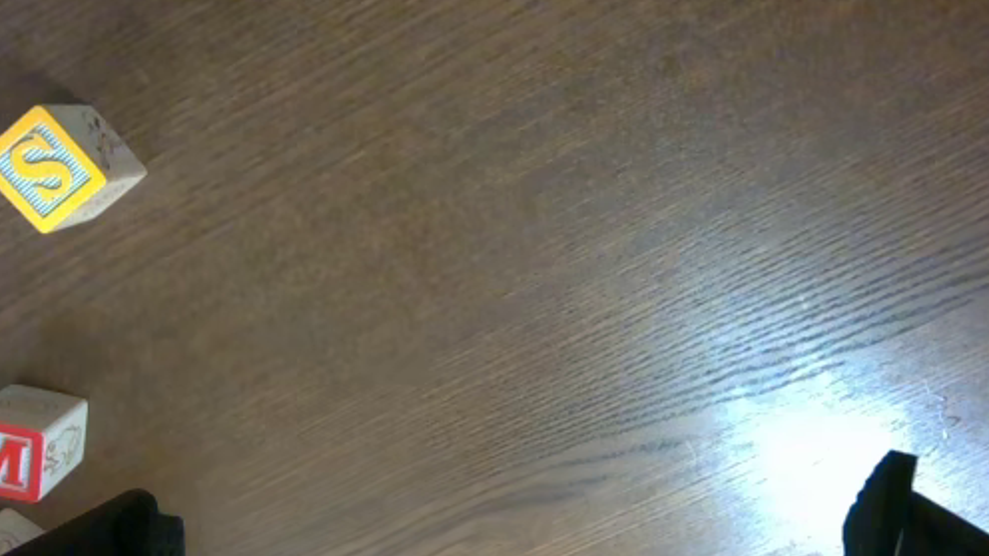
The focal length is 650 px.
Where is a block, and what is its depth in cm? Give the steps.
Pixel: (60, 164)
Endpoints: (14, 206), (106, 126)
Span in pixels = sqrt((106 - 14)^2 + (206 - 126)^2) = 122 px
True span: about 3.9 cm
Distance = focal length * true span / span in pixels = 650 * 3.9 / 122 = 20.8 cm
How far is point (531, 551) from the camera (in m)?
0.292
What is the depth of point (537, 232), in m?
0.250
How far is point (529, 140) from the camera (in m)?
0.240
